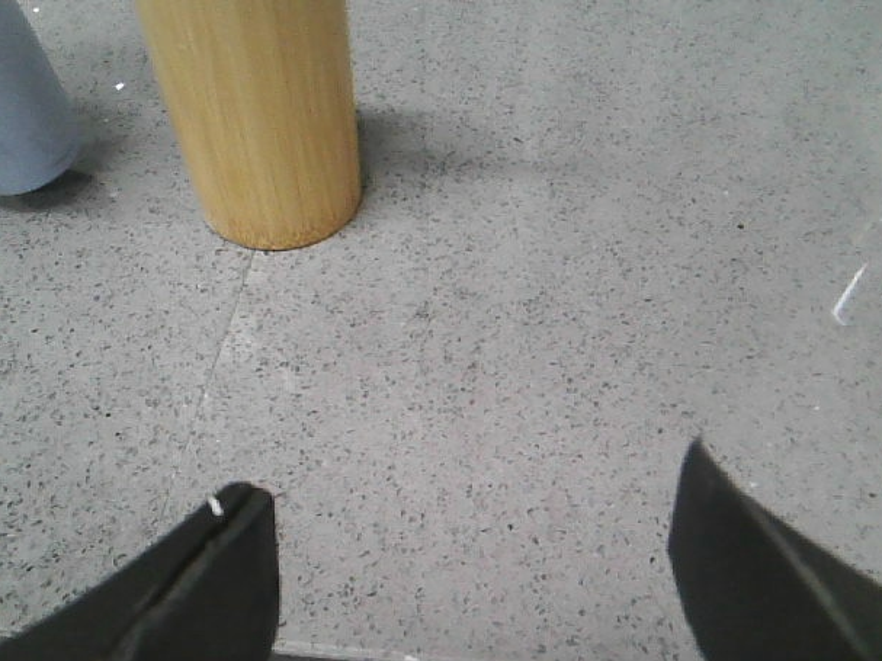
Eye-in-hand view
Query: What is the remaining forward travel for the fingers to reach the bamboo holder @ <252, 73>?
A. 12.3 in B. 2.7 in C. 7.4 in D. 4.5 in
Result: C
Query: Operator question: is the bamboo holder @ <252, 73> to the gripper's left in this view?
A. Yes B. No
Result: A
